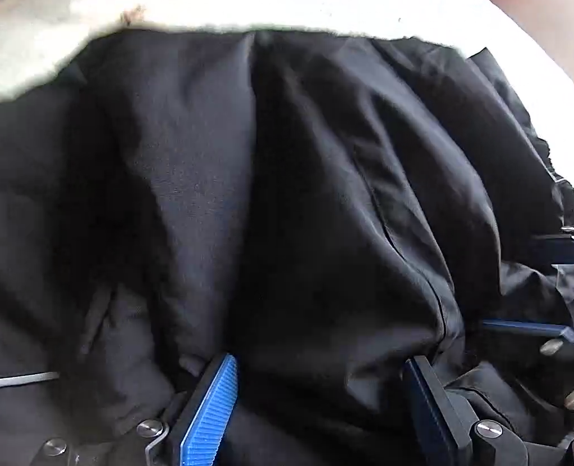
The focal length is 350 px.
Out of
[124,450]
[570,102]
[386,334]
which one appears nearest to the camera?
[124,450]

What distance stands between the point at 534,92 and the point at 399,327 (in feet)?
2.115

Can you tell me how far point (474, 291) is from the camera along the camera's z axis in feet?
0.412

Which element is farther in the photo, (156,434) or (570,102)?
(570,102)

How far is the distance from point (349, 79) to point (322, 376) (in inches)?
4.27

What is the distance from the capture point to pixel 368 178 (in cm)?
11.7

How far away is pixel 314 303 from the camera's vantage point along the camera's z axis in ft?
0.379

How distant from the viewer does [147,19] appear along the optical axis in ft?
0.968

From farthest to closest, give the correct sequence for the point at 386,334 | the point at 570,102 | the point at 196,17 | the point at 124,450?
1. the point at 570,102
2. the point at 196,17
3. the point at 386,334
4. the point at 124,450

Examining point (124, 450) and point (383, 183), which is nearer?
point (124, 450)

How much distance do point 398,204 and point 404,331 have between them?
43mm

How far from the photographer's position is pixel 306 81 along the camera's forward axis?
0.419 feet

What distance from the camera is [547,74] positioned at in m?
0.584

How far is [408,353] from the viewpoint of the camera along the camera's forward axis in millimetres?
105

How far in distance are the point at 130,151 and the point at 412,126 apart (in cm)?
10.4

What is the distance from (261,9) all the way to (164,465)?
433mm

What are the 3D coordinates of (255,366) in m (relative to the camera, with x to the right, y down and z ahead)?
(-0.012, 0.047, 0.116)

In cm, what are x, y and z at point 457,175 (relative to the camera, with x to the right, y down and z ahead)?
(6.5, -2.4, 12.1)

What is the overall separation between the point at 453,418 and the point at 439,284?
0.051 m

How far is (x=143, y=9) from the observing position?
0.303 meters

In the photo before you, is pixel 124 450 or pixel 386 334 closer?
pixel 124 450

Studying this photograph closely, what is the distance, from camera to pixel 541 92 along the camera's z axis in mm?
505

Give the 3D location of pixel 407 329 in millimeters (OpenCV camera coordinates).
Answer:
(39, 32, 105)
